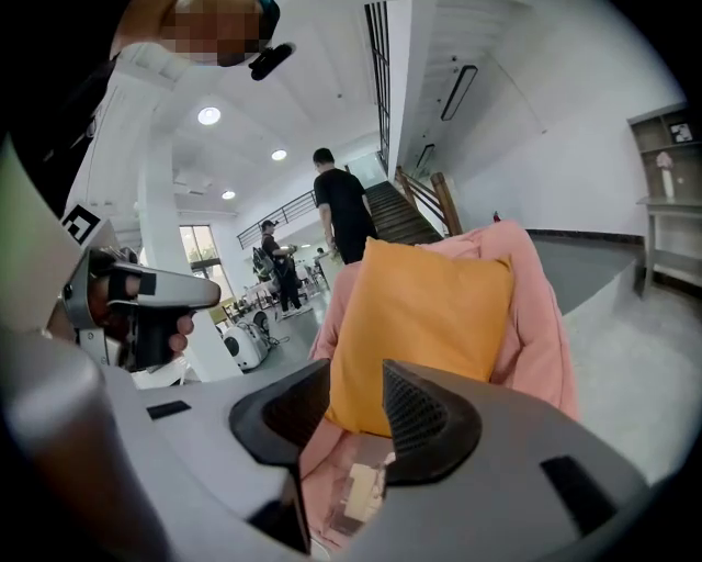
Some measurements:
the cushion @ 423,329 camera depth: 28.8 centimeters.
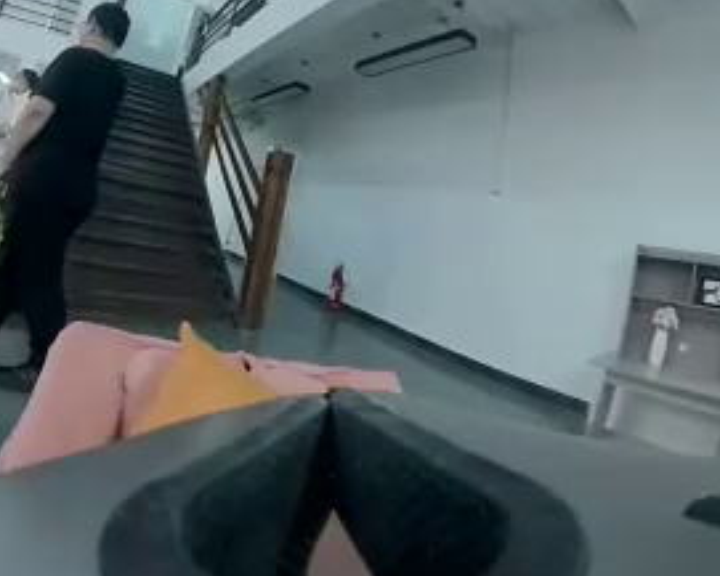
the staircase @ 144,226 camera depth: 291.4 centimeters.
